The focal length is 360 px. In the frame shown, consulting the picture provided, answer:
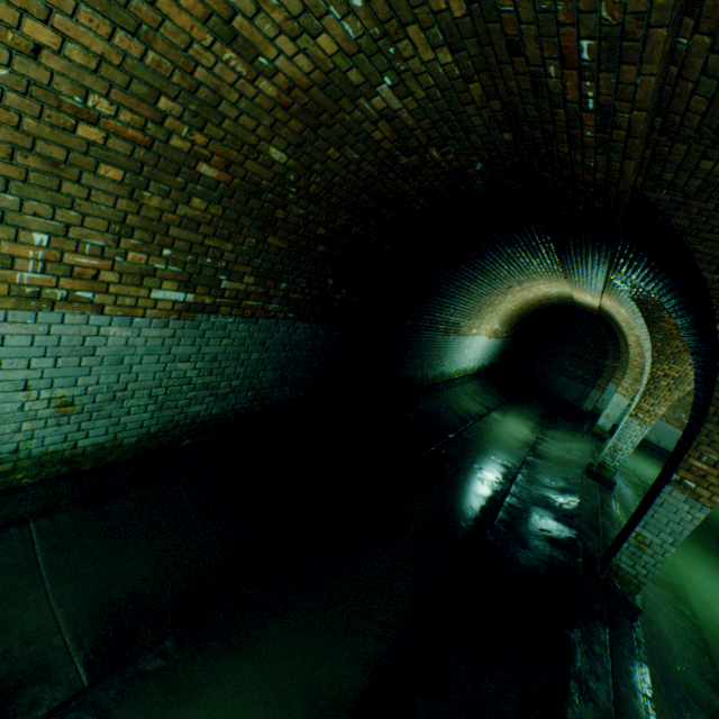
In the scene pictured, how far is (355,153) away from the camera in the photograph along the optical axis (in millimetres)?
3184

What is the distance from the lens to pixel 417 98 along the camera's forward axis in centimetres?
266

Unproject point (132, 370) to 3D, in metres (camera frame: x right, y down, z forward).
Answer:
(-2.06, 0.10, 3.25)

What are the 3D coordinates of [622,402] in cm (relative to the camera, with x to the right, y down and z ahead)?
(939, 154, 1281)

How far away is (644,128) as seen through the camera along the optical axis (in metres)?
2.16

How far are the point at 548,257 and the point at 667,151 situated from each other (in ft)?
17.6

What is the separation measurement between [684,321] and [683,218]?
241 cm

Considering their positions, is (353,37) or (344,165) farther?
(344,165)

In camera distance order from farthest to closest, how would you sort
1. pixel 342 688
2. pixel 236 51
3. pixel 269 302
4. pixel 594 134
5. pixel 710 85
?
pixel 269 302 > pixel 342 688 > pixel 594 134 > pixel 236 51 > pixel 710 85

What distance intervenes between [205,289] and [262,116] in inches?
61.7

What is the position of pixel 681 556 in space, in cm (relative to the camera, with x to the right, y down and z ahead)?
(727, 445, 812)

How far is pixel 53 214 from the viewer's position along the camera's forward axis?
228 cm

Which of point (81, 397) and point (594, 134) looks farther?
point (81, 397)

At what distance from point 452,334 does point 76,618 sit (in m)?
9.07

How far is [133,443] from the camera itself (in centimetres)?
363

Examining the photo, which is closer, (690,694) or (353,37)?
(353,37)

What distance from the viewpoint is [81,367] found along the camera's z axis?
2.90 m

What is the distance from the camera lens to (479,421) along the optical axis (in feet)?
37.8

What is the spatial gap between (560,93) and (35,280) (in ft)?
11.5

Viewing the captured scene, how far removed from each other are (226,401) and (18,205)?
269cm

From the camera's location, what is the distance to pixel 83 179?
2.28 metres

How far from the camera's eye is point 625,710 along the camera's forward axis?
3.46 meters

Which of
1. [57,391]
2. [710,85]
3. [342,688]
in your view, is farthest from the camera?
[342,688]
